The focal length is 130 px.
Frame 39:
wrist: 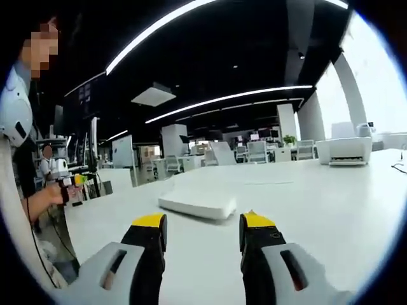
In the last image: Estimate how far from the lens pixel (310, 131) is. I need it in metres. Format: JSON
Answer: {"answer_m": 4.15}
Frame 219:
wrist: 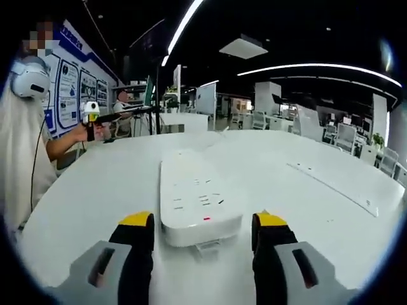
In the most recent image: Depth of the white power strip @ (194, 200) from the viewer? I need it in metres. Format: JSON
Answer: {"answer_m": 0.12}
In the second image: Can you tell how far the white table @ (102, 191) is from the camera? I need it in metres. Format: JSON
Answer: {"answer_m": 0.18}
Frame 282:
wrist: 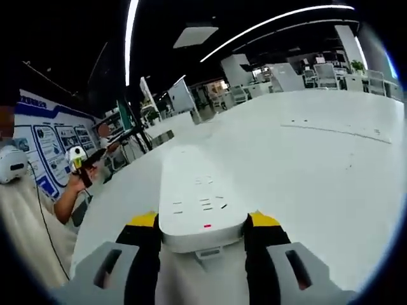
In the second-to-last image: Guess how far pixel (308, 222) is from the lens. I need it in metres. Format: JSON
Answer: {"answer_m": 0.12}
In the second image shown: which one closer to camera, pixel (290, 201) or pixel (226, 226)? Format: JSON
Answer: {"answer": "pixel (226, 226)"}
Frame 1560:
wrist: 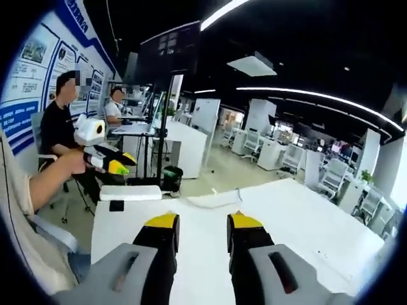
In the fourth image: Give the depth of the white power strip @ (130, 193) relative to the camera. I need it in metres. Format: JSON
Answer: {"answer_m": 0.40}
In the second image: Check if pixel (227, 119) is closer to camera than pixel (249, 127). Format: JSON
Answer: {"answer": false}
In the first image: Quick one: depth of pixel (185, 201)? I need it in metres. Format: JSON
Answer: {"answer_m": 0.32}
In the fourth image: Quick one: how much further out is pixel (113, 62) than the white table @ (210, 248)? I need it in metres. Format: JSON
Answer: {"answer_m": 2.69}
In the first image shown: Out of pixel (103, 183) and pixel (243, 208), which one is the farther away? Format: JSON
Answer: {"answer": "pixel (103, 183)"}
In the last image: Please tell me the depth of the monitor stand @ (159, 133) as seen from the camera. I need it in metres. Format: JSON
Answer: {"answer_m": 0.89}
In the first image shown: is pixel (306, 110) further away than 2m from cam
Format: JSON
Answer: {"answer": true}
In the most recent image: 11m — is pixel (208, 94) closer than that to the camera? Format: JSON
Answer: {"answer": true}
